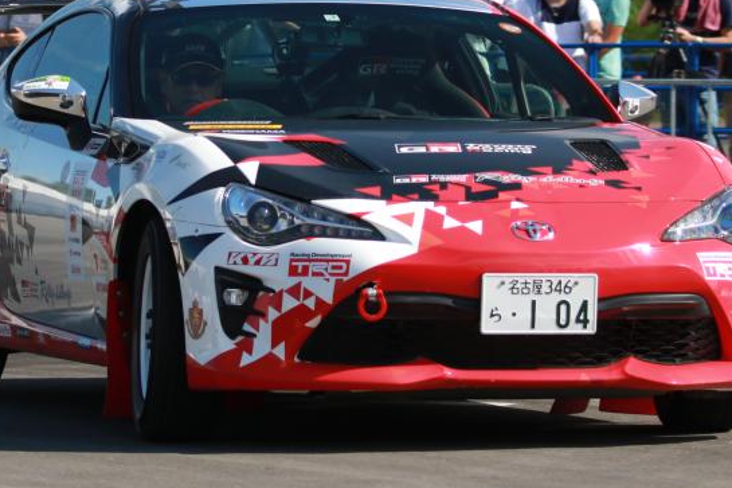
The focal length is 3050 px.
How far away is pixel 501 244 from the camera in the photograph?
919 cm

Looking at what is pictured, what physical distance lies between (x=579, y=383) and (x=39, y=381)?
3349mm

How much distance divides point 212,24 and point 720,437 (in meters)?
2.26

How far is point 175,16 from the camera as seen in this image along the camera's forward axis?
34.7ft

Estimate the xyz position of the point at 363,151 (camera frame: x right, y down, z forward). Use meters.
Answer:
(-0.01, -0.29, 9.56)

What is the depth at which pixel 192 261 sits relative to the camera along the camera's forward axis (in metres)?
9.29

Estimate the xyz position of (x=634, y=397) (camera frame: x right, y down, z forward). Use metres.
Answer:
(0.84, 0.48, 9.61)

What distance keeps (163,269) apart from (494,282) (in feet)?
3.42

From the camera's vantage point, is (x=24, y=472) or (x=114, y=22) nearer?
(x=24, y=472)

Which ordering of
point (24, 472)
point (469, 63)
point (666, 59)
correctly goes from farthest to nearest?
point (666, 59) > point (469, 63) > point (24, 472)

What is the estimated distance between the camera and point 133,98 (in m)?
10.3

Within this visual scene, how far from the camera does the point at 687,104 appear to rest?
2023 centimetres

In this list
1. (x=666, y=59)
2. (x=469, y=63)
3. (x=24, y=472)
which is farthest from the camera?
(x=666, y=59)

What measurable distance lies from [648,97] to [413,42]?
940 mm

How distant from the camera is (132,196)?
9700mm

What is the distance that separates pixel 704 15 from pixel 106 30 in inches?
430

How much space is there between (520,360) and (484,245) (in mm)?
378

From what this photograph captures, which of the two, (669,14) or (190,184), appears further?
(669,14)

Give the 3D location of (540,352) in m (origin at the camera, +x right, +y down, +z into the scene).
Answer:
(0.53, 0.33, 9.28)

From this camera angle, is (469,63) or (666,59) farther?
(666,59)

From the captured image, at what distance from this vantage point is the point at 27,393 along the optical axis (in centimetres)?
1154

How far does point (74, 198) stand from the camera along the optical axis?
10.2 metres

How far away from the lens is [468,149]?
31.6ft
